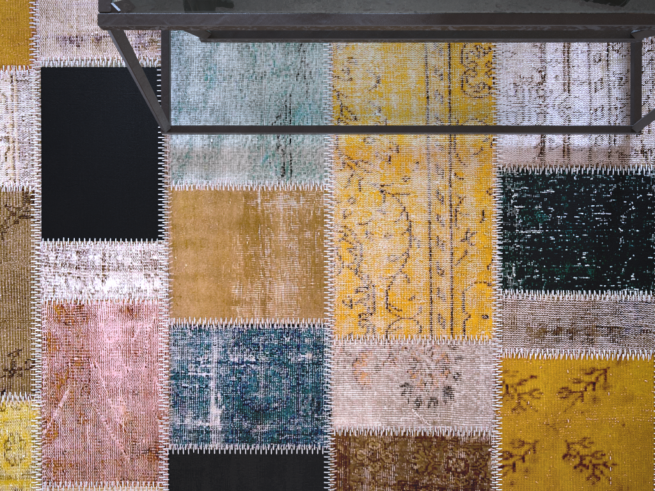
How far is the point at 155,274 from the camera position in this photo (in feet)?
3.34

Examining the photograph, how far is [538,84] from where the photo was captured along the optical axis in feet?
3.34

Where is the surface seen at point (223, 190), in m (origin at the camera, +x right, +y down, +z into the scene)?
(-0.19, -0.11, 1.02)

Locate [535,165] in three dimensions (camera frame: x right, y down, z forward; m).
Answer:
(0.37, -0.15, 1.02)

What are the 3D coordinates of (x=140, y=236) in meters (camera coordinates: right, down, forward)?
(-0.34, -0.02, 1.02)

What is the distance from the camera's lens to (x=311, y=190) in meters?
1.02

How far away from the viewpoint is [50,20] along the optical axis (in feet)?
3.34

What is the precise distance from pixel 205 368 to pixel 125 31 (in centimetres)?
62

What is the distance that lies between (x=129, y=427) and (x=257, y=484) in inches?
10.0

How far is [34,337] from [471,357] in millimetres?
787

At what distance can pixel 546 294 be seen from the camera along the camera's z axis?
1.02 meters

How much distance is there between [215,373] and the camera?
102 cm

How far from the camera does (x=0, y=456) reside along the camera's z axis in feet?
3.35

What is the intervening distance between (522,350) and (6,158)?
39.0 inches

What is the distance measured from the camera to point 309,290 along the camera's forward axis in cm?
102

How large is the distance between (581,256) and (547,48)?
1.24ft

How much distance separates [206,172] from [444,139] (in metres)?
0.43

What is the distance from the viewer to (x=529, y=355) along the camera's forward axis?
1.02 metres
